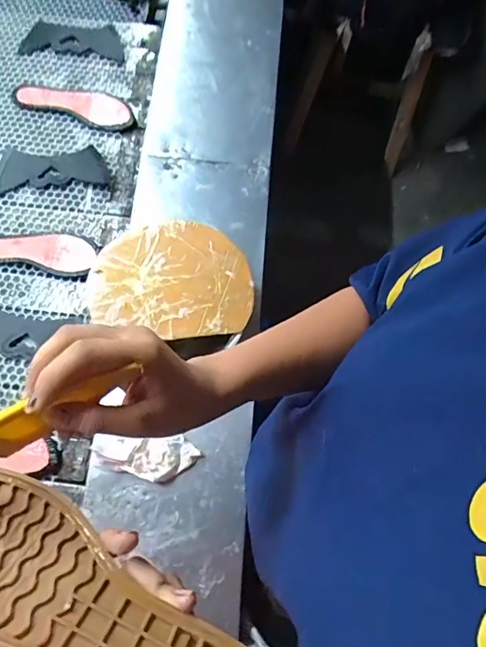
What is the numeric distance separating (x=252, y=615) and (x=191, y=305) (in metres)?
0.46

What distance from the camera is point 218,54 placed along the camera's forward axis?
3.026 ft

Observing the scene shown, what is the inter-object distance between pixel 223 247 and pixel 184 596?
0.51 m

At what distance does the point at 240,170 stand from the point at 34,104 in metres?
0.43

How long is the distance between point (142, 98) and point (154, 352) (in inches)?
30.88

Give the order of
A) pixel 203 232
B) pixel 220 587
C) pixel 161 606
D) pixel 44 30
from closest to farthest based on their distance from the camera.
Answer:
1. pixel 161 606
2. pixel 220 587
3. pixel 203 232
4. pixel 44 30

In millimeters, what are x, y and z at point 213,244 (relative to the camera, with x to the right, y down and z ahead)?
(-45, -119, 688)

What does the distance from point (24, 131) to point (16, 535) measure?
80.5cm

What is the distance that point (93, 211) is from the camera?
808 mm

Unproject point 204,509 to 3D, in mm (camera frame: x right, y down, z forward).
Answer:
(-55, 267, 636)

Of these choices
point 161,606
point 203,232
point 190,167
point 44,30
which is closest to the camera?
point 161,606

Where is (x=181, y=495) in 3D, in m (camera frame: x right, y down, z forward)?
(-0.090, 0.248, 0.640)

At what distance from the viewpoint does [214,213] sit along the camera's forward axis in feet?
2.63

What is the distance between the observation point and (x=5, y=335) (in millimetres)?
724

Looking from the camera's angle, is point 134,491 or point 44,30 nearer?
point 134,491

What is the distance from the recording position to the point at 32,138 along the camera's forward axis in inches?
33.22

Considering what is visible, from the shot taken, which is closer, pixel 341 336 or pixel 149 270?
pixel 341 336

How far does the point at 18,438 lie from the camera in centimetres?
27.4

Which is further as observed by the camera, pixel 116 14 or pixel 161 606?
pixel 116 14

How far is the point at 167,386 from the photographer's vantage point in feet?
0.92

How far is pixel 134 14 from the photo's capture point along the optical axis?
96.9 centimetres

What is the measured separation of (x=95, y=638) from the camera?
0.777ft

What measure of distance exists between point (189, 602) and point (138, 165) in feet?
2.49
